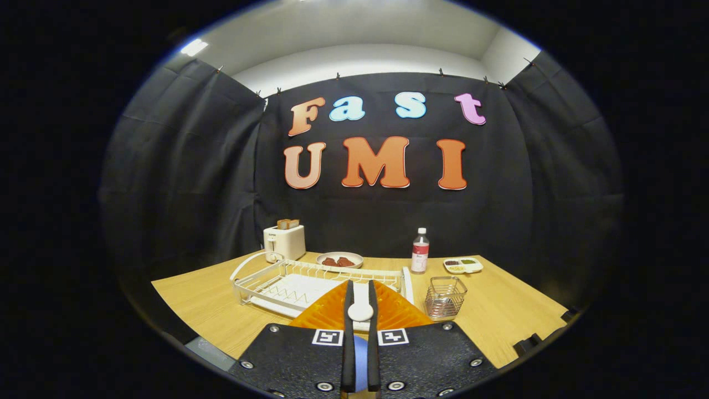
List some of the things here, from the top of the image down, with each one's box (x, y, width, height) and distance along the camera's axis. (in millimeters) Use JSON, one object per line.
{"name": "black curtain", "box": [256, 73, 277, 200], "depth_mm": 761}
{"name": "light blue letter", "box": [394, 92, 33, 26], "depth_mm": 841}
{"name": "pink letter", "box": [454, 93, 32, 32], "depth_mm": 762}
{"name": "light blue letter", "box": [330, 96, 35, 25], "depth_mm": 924}
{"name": "orange letter", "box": [288, 97, 37, 39], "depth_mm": 990}
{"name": "orange letter", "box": [342, 136, 67, 52], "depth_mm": 863}
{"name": "orange letter", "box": [437, 139, 29, 51], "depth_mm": 808}
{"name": "orange letter", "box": [284, 142, 42, 47], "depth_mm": 1001}
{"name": "white toaster", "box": [264, 225, 42, 38], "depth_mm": 674}
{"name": "clear plastic bottle", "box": [410, 228, 19, 46], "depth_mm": 593}
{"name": "white dish rack", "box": [229, 252, 185, 79], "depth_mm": 463}
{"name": "wire mesh basket", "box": [425, 277, 42, 44], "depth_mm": 306}

